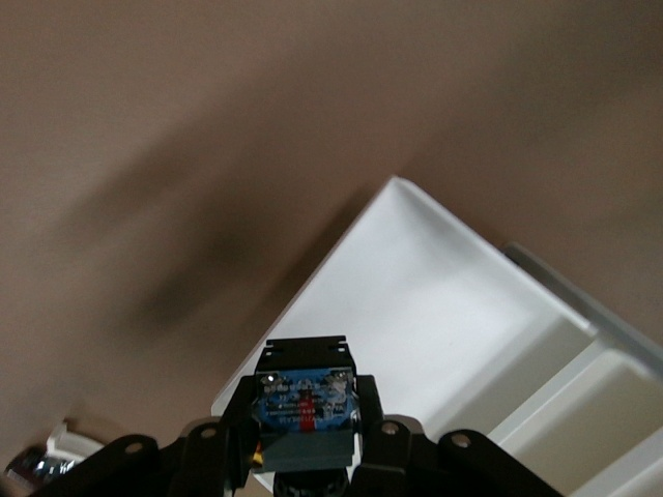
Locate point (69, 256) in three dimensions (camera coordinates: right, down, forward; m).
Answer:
(-0.251, 0.006, 0.378)

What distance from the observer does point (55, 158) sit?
34.5 centimetres

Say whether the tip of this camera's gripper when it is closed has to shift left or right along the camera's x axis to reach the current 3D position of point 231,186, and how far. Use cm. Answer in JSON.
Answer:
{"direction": "left", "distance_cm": 8.2}

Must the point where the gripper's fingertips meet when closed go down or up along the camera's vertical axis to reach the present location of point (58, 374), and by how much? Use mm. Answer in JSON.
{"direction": "down", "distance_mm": 74}

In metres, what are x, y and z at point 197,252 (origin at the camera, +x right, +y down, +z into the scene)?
(-0.131, 0.002, 0.385)

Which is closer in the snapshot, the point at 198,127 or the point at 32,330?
the point at 198,127

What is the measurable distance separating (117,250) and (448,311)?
1.013 feet

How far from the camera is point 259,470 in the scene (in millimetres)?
136

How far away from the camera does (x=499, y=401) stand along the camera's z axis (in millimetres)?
366

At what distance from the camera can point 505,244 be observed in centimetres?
40.0

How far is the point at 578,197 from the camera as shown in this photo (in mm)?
385

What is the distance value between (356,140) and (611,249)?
11.34 inches

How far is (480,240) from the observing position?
293mm

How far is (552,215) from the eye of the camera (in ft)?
1.284

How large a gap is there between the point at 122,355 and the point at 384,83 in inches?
14.88

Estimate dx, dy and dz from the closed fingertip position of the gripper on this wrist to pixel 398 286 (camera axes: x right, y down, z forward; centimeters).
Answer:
(6.3, -3.1, 15.9)

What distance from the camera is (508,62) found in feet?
1.097

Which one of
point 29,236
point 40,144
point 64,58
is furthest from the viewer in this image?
point 29,236

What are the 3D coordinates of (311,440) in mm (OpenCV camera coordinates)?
(-8, 64, 134)

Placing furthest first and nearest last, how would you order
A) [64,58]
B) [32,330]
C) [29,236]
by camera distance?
[32,330] → [29,236] → [64,58]

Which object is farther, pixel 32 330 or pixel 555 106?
pixel 32 330

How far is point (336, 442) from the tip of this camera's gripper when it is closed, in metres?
0.033

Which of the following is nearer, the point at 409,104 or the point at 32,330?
the point at 409,104

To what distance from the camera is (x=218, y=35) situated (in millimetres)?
316

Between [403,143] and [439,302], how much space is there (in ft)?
0.471

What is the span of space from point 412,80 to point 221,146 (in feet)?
0.570

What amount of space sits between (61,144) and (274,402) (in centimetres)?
32.9
